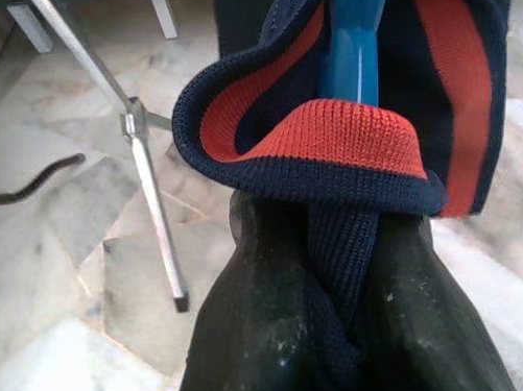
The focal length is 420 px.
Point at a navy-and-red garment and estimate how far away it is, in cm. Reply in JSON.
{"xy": [252, 124], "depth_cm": 8.8}
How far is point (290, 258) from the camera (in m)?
0.063
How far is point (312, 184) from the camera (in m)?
0.061
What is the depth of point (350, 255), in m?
0.062
